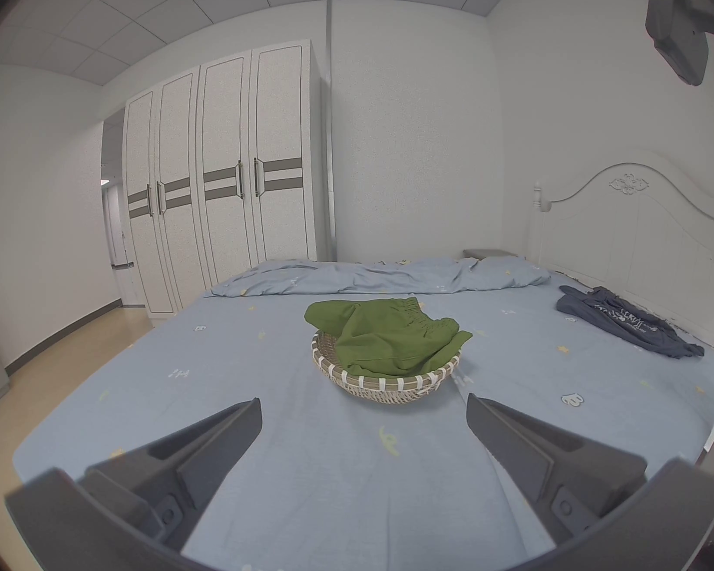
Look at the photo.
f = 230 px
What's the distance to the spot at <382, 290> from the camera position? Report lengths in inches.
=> I'd estimate 35.4 inches.
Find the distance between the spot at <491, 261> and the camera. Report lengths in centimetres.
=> 107.2 centimetres.
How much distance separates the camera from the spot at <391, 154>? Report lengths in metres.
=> About 1.683 metres from the camera.
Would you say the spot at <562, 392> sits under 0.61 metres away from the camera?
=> Yep.
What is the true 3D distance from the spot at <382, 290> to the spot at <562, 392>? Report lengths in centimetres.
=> I get 68.4 centimetres.
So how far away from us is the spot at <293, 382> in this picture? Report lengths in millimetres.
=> I'd estimate 413 millimetres.
